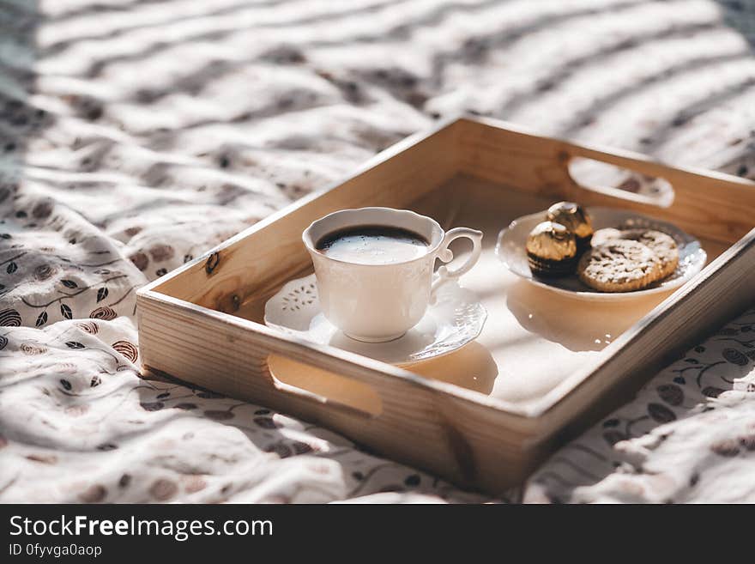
How far does the white saucer at 401,351 sit from the white ceramic cup at 383,283? In millimetres, please. Reply in plain English. Answer: My estimate is 49 mm.
i need the depth for the cookie at 649,241
In millimetres, please. Reply in plain English. Answer: Close to 1126 mm.
What depth would a depth sensor at the camera report for the spot at 629,446? In millimetres, please. Reply in plain English. Answer: Roughly 914 mm.
Compare the spot at 623,117 with the white ceramic cup at 383,283: which one is closer to the camera? Reply in plain English. Answer: The white ceramic cup at 383,283 is in front.
please estimate depth for the gold foil wrapped chocolate at 551,250
In millimetres, please. Reply in plain English. Answer: Estimated at 1096 mm.
Would the spot at 492,466 be farther from the viewpoint than the round cookie with patterned top at 619,266? Answer: Nope
